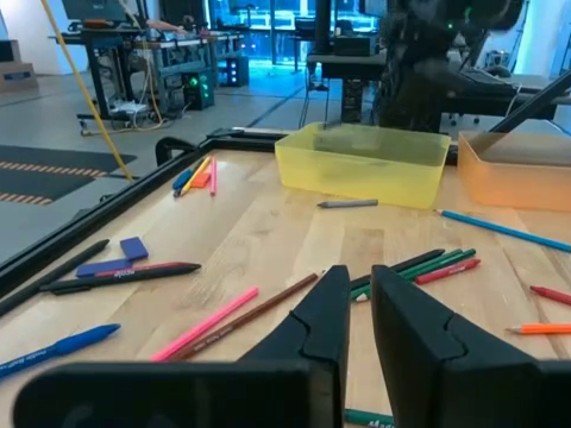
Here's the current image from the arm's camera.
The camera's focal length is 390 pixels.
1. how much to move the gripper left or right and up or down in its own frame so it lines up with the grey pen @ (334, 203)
0.2 centimeters to the right / 11.1 centimeters down
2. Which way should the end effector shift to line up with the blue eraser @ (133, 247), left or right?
left
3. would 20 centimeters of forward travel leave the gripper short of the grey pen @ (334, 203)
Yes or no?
yes
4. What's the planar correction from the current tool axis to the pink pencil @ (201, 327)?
11.4 centimeters to the left / 13.9 centimeters down
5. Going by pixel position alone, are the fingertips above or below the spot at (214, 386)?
above
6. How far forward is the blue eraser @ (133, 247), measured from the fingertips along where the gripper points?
29.2 centimeters
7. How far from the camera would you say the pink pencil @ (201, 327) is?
32.0 centimeters
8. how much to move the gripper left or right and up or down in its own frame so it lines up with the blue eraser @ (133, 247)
22.4 centimeters to the left / 12.1 centimeters down
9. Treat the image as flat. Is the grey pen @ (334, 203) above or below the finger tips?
above
